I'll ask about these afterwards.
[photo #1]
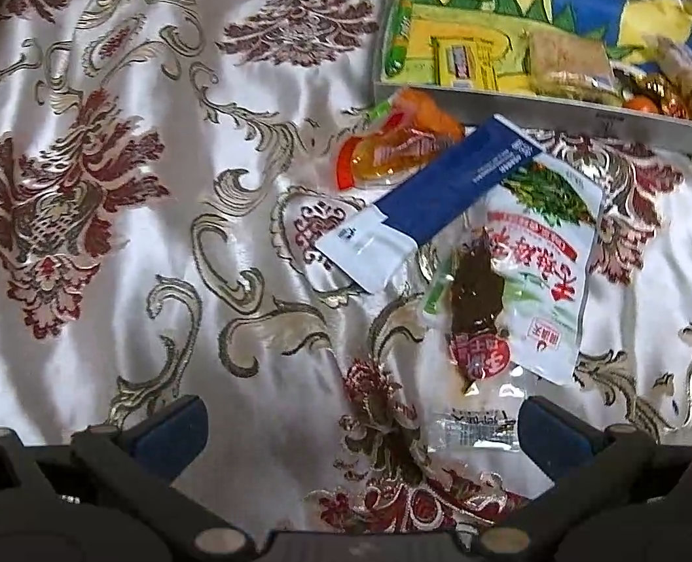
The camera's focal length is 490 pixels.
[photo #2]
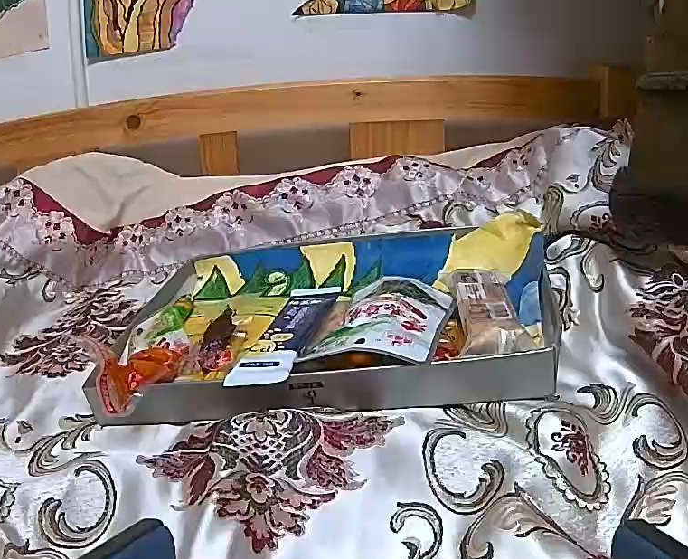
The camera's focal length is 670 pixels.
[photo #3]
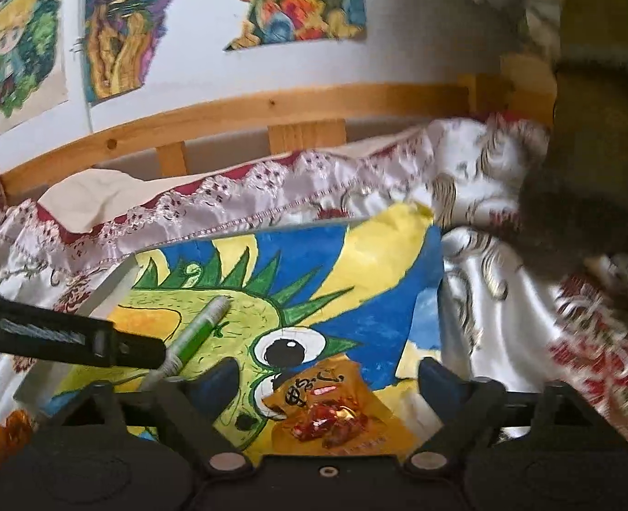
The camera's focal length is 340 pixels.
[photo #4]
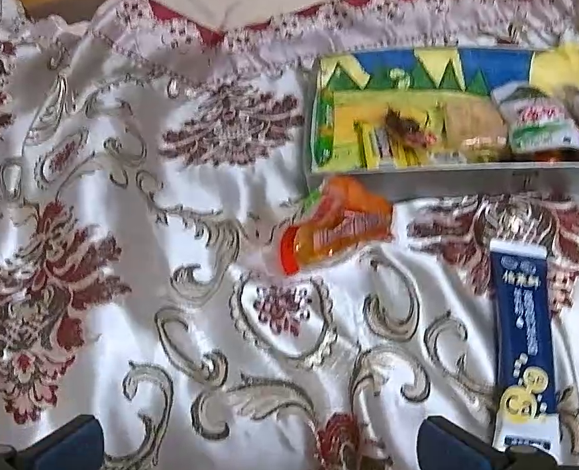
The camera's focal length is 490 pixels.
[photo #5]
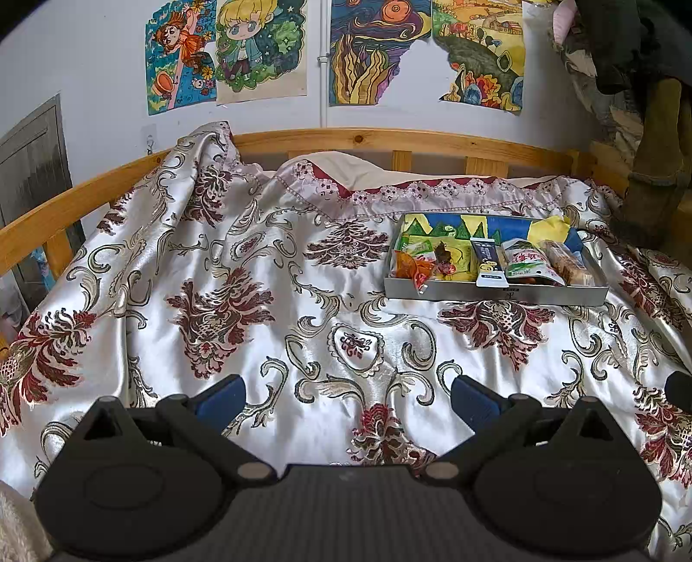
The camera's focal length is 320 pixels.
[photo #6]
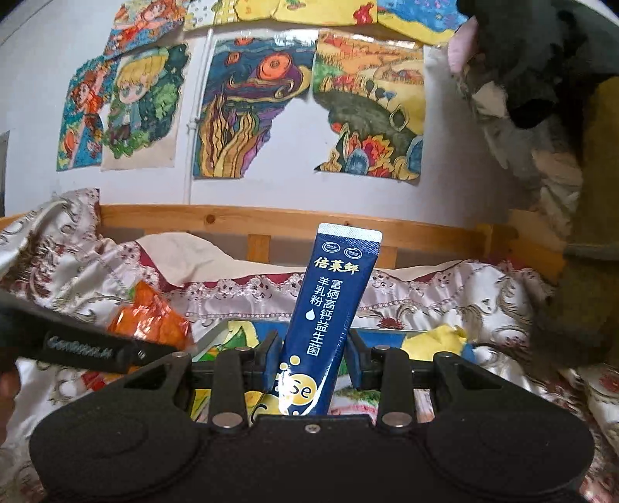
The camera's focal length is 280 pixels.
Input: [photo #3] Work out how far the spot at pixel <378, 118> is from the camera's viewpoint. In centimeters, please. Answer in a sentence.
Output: Along the camera's viewing axis, the spot at pixel <378, 118> is 50.5 cm out.
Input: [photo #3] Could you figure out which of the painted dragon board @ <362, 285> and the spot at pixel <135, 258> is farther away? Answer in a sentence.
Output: Of the two, the painted dragon board @ <362, 285> and the spot at pixel <135, 258>, the farther is the spot at pixel <135, 258>.
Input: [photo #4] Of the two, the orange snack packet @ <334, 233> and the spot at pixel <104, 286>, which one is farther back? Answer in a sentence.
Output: As for the orange snack packet @ <334, 233> and the spot at pixel <104, 286>, the farther away is the orange snack packet @ <334, 233>.
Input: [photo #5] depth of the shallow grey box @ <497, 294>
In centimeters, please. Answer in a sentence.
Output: The shallow grey box @ <497, 294> has a depth from the camera of 42.2 cm.
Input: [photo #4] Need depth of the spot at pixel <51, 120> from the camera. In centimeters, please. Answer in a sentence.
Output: The scene depth at the spot at pixel <51, 120> is 47.7 cm.
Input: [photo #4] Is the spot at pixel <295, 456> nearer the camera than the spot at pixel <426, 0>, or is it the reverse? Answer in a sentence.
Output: The spot at pixel <295, 456> and the spot at pixel <426, 0> differ in depth, and the closer of them is the spot at pixel <295, 456>.
